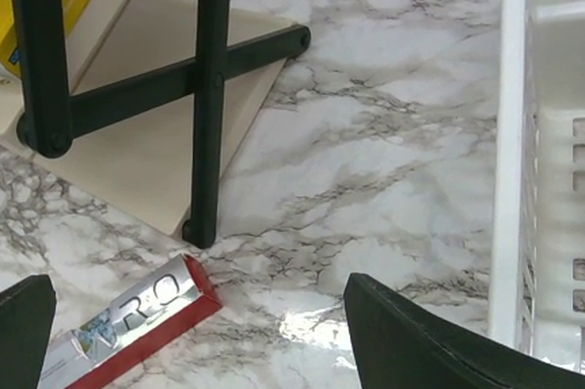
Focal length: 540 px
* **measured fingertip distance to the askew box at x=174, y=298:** 0.312 m
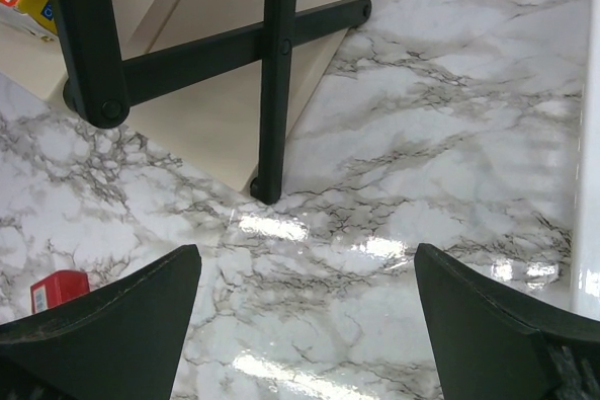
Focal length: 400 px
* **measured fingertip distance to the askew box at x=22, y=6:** 0.177 m
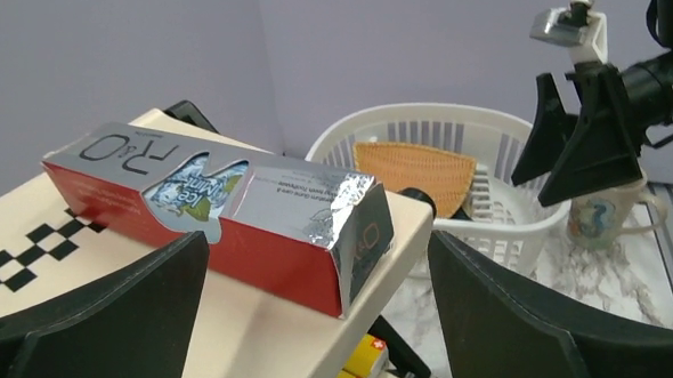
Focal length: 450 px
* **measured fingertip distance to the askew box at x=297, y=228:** 0.028 m
